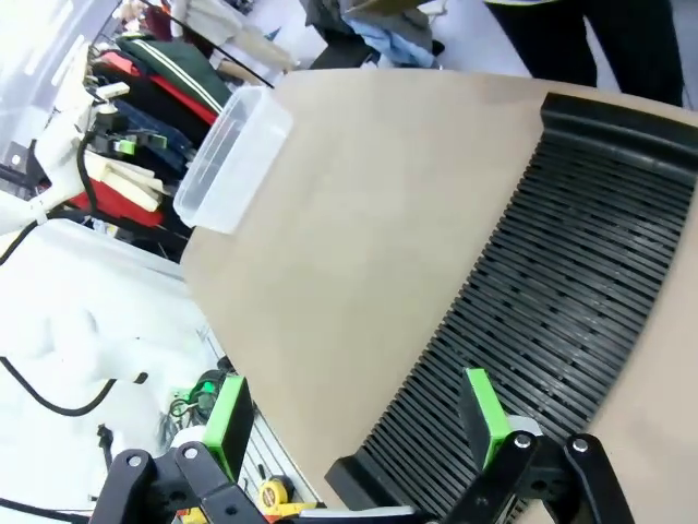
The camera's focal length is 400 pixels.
[request] Kindly provide the distance between the rack located at (567, 307) and the box located at (231, 159).
[reply] Around 647 mm.
[request] Report the depth value at the box located at (231, 159).
[reply] Close to 731 mm.
[request] Of the two, pixel (509, 126) and the rack located at (567, 307), which one is farther back?
[reply] Pixel (509, 126), it's more distant.
[request] How far is pixel (59, 299) from where the picture was taken?
[reply] Somewhere near 1548 mm.
[request] In this picture, how far from the camera is pixel (143, 66)?
[reply] Its depth is about 1454 mm.
[request] Pixel (541, 407) — depth?
[reply] Close to 292 mm.
[request] What's the spatial distance between pixel (509, 126) and pixel (677, 229)?
[reply] It comes to 245 mm.
[request] How far is pixel (47, 319) from where the picture was taken?
[reply] Depth: 704 mm.
